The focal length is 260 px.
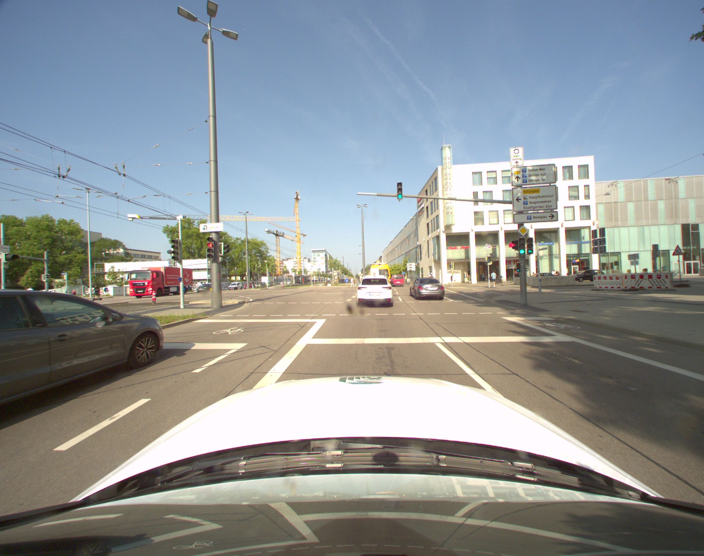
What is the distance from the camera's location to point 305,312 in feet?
37.4

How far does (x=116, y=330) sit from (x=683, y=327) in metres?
12.1

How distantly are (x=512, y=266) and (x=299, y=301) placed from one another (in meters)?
49.0

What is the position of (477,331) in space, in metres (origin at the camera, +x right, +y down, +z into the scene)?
(3.30, 1.48, 7.20)

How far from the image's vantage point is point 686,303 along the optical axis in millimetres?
10172

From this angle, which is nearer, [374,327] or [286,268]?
[374,327]

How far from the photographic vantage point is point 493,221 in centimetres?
4674

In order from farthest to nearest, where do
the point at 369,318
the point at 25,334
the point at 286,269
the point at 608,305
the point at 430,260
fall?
the point at 286,269, the point at 430,260, the point at 608,305, the point at 369,318, the point at 25,334

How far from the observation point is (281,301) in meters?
16.6

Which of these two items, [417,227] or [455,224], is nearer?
[455,224]

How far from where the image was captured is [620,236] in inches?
1882

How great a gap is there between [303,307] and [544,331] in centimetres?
1002

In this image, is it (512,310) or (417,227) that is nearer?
(512,310)

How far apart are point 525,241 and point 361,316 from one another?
50721 mm

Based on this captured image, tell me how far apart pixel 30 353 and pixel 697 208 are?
259 feet

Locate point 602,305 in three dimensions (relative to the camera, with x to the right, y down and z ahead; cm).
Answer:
(1032, 120, 1108)

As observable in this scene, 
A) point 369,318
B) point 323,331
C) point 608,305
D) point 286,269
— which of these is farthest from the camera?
point 286,269

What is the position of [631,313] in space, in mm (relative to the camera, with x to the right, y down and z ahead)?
(9343, 1235, 8960)

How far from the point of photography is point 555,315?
376 inches

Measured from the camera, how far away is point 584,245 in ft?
159

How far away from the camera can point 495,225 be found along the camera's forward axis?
1829 inches

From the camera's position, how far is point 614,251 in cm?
4794

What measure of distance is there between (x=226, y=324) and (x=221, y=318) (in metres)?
1.58
